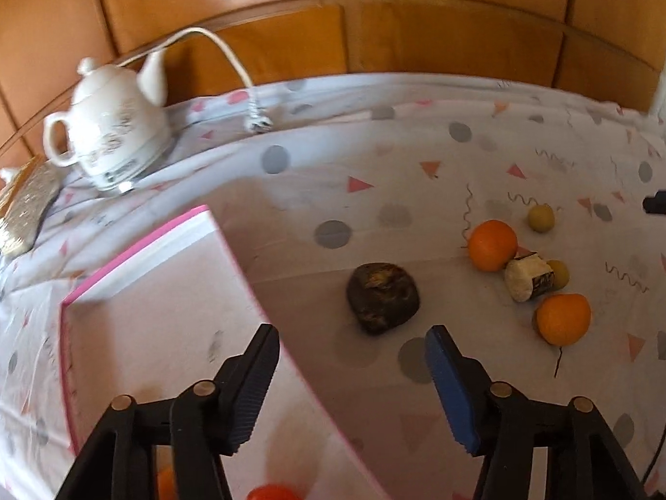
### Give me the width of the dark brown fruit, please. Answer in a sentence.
The true width of the dark brown fruit is 0.044 meters.

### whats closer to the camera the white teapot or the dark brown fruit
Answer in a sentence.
Of the two, the white teapot and the dark brown fruit, the one nearest the camera is the dark brown fruit.

